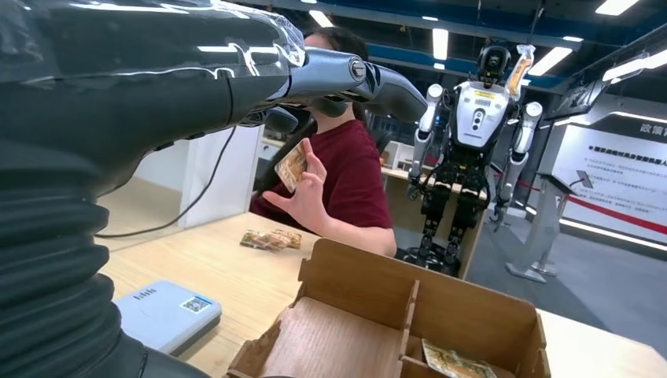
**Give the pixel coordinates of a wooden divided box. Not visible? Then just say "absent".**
[378, 316]

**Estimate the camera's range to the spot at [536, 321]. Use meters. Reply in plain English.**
It's 0.268 metres away.

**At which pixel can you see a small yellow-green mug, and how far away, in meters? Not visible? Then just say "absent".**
absent

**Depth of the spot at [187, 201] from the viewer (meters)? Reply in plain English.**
Looks like 0.603 metres.

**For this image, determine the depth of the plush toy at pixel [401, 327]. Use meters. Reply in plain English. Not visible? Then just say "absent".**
absent

